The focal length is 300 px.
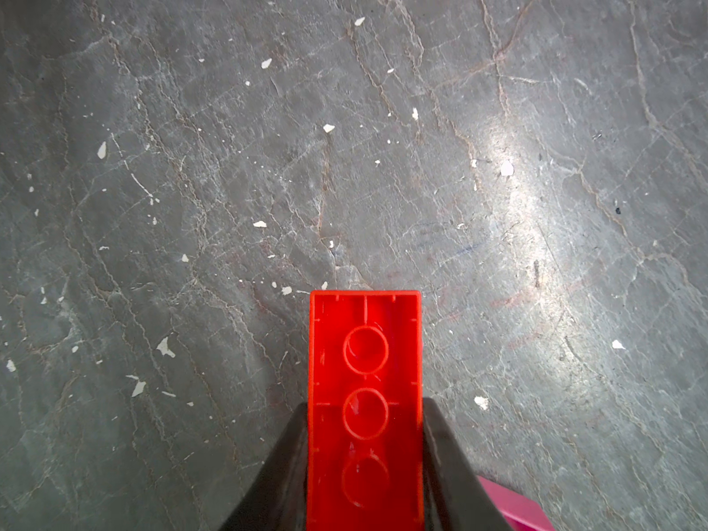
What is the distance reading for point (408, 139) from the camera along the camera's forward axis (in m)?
0.155

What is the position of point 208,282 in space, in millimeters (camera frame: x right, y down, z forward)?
(-78, 8, 165)

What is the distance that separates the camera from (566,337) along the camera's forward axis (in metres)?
0.145

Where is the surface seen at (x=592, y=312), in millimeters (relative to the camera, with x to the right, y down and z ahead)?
(119, 22, 144)

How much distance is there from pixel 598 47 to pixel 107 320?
0.974 ft

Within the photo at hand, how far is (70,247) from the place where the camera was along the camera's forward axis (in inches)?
6.84

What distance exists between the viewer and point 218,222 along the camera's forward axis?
16.5cm

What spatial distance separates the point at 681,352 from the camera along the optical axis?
0.139m

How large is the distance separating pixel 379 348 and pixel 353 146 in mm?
111

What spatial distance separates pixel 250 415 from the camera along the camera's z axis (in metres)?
0.161

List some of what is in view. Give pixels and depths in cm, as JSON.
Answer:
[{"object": "oblong red lego brick", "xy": [364, 368], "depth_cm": 8.2}]

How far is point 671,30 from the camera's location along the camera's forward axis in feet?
0.466

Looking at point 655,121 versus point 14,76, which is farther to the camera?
point 14,76

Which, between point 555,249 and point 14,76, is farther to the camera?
point 14,76

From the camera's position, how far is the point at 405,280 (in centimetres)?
15.4

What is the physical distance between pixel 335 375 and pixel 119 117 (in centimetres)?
19.0

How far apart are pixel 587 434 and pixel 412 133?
165mm

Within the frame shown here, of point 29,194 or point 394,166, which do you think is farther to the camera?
point 29,194
